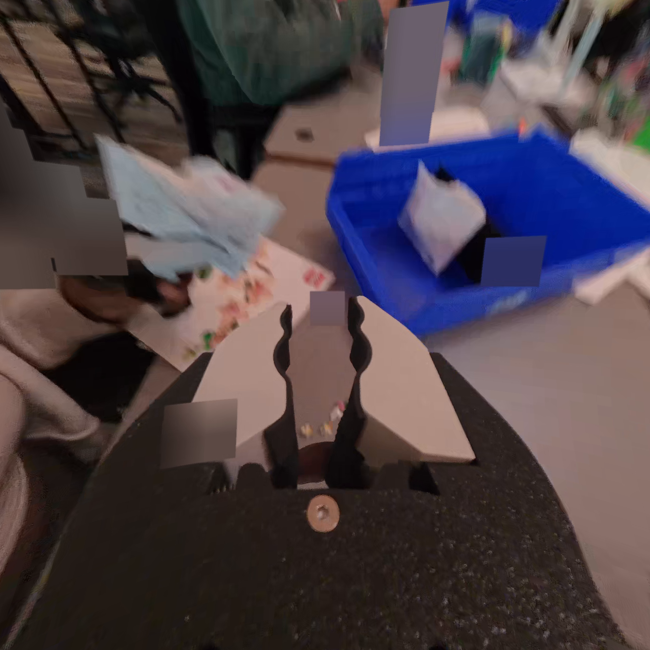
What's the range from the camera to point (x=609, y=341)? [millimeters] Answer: Looks like 313 millimeters.
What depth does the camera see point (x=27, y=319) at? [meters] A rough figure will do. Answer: Point (x=27, y=319) sits about 0.25 meters away.
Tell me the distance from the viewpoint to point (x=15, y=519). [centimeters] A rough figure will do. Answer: 23 centimeters or so.
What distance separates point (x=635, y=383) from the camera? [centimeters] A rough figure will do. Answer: I'd say 29 centimeters.
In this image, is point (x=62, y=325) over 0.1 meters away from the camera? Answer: yes
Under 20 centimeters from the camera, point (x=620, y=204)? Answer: no
